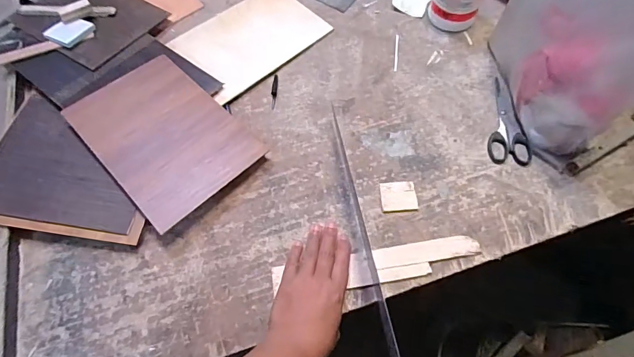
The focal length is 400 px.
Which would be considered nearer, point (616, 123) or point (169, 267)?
point (169, 267)

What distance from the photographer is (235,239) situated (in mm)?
529

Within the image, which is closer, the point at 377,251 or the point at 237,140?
the point at 377,251

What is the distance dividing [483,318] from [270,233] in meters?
0.83

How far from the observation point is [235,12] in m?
0.70

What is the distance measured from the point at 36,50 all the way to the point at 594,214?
0.87 metres

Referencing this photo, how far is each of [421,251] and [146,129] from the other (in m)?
0.41

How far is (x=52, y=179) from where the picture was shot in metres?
0.53

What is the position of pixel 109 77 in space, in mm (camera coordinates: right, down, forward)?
(-328, -160, 616)

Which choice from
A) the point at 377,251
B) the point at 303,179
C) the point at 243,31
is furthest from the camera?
the point at 243,31

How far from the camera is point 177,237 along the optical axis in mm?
530

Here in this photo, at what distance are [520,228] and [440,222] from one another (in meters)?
0.10

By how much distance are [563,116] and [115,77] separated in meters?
0.64

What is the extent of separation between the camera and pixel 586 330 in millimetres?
860

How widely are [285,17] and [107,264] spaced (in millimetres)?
486

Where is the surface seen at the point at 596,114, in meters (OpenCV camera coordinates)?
(0.338, -0.079, 0.495)

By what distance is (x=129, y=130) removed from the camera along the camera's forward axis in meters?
0.56

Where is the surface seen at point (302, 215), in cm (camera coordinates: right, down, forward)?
(-1.9, 4.9, 54.3)

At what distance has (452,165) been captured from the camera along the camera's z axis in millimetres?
576

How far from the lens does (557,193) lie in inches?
21.76

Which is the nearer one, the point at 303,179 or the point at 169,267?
the point at 169,267

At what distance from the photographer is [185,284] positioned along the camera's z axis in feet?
1.65

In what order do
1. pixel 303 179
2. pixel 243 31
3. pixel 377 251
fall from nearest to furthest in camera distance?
pixel 377 251, pixel 303 179, pixel 243 31
